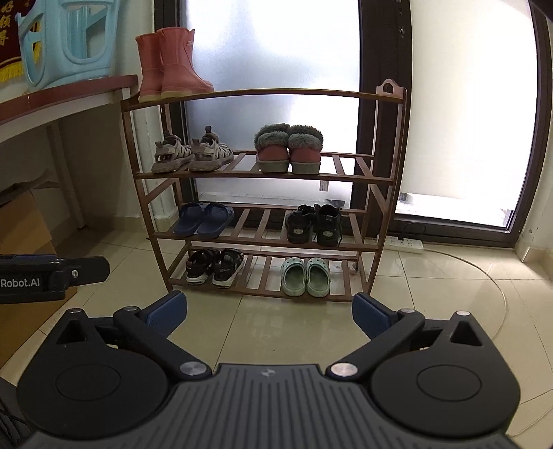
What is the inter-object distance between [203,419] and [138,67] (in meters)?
1.173

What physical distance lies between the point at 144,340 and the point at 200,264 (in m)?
0.789

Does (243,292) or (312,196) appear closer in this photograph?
(243,292)

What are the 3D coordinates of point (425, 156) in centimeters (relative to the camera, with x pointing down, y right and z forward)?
(-32.4, 66.5, 91.5)

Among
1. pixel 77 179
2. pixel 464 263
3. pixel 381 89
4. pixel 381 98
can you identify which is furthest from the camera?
pixel 77 179

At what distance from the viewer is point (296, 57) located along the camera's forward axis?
81.7cm

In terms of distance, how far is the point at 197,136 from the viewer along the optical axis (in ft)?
3.525

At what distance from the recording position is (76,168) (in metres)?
1.117

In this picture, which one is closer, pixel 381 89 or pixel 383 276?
pixel 381 89

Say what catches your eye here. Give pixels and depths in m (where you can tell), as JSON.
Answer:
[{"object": "light-blue plastic stool", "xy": [69, 37]}, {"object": "wooden shoe rack", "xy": [390, 92]}, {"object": "power strip", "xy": [404, 243], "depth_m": 1.047}]

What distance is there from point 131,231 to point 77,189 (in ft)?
1.520

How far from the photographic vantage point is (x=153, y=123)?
0.975m

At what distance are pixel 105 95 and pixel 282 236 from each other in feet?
2.878

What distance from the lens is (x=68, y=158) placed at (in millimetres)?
1081

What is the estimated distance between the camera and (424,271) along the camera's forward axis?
919 millimetres

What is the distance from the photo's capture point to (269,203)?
1.188 metres

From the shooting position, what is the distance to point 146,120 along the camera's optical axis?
0.929 metres

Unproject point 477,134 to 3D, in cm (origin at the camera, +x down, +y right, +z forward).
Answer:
(-43.0, 91.2, 79.1)
